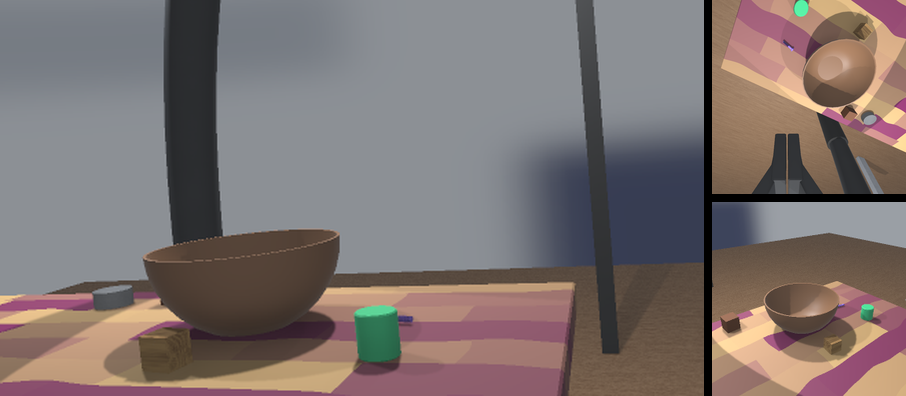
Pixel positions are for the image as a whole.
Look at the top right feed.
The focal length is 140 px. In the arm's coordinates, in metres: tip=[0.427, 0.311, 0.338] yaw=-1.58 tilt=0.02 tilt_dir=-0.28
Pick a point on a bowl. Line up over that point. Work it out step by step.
Bowl: pixel (838, 73)
Going straight down, the gripper lands at: (786, 47)
Gap right in the image ≈ 0.172 m
Gap up in the image ≈ -0.080 m
Image right, in the arm's axes = (cos(yaw), sin(yaw)) = (cos(-1.58), sin(-1.58)) = (-0.009, -1.000)
Image up, in the arm's axes = (-sin(yaw), cos(yaw)) = (1.000, -0.009)
Move = gap right × image right + gap up × image up = 0.172 × (-0.009, -1.000) + (-0.080) × (1.000, -0.009) = (-0.082, -0.171) m
New position = tip + move = (0.427, 0.311) + (-0.082, -0.171) = (0.345, 0.140) m
Distance to move = √((-0.082)² + (-0.171)²) = 0.190 m
Lined up to begin with (within 0.02 m)? 0.190 ≥ 0.02, so no
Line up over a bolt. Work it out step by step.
Bolt: pixel (788, 46)
Going straight down, the gripper lands at: (786, 47)
Gap right in the image ≈ 0.008 m
Gap up in the image ≈ 0.004 m
Image right, in the arm's axes = (cos(yaw), sin(yaw)) = (cos(-1.58), sin(-1.58)) = (-0.009, -1.000)
Image up, in the arm's axes = (-sin(yaw), cos(yaw)) = (1.000, -0.009)
Move = gap right × image right + gap up × image up = 0.008 × (-0.009, -1.000) + 0.004 × (1.000, -0.009) = (0.004, -0.008) m
New position = tip + move = (0.427, 0.311) + (0.004, -0.008) = (0.431, 0.303) m
Distance to move = √(0.004² + (-0.008)²) = 0.009 m
Lined up to begin with (within 0.02 m)? 0.009 < 0.02, so yes
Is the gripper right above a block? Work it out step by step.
Block: pixel (863, 31)
Going straight down, the gripper lands at: (786, 47)
Gap right in the image ≈ 0.203 m
Gap up in the image ≈ 0.046 m
Image right, in the arm's axes = (cos(yaw), sin(yaw)) = (cos(-1.58), sin(-1.58)) = (-0.009, -1.000)
Image up, in the arm's axes = (-sin(yaw), cos(yaw)) = (1.000, -0.009)
Move = gap right × image right + gap up × image up = 0.203 × (-0.009, -1.000) + 0.046 × (1.000, -0.009) = (0.044, -0.203) m
New position = tip + move = (0.427, 0.311) + (0.044, -0.203) = (0.471, 0.108) m
Distance to move = √(0.044² + (-0.203)²) = 0.208 m
Lined up (within 0.02 m)? 0.208 ≥ 0.02, so no
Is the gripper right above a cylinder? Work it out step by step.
Cylinder: pixel (801, 8)
Going straight down, the gripper lands at: (786, 47)
Gap right in the image ≈ 0.036 m
Gap up in the image ≈ 0.094 m
Image right, in the arm's axes = (cos(yaw), sin(yaw)) = (cos(-1.58), sin(-1.58)) = (-0.009, -1.000)
Image up, in the arm's axes = (-sin(yaw), cos(yaw)) = (1.000, -0.009)
Move = gap right × image right + gap up × image up = 0.036 × (-0.009, -1.000) + 0.094 × (1.000, -0.009) = (0.094, -0.037) m
New position = tip + move = (0.427, 0.311) + (0.094, -0.037) = (0.521, 0.274) m
Distance to move = √(0.094² + (-0.037)²) = 0.101 m
Lined up (within 0.02 m)? 0.101 ≥ 0.02, so no
